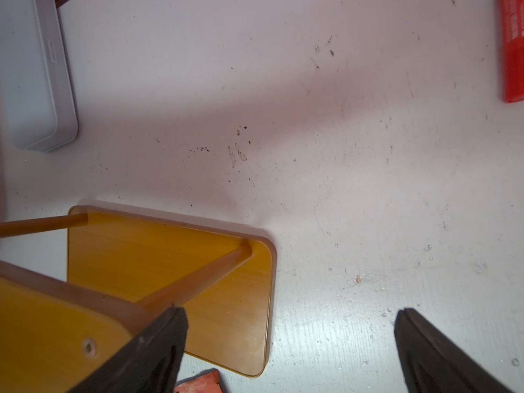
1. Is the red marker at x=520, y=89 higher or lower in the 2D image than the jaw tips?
In the 2D image, the red marker at x=520, y=89 appears higher than the jaw tips.
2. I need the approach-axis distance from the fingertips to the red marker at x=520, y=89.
About 4.3 inches.
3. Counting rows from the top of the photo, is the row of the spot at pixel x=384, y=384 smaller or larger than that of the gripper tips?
The row number is larger for the spot at pixel x=384, y=384.
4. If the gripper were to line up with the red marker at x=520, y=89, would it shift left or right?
Right, I think.
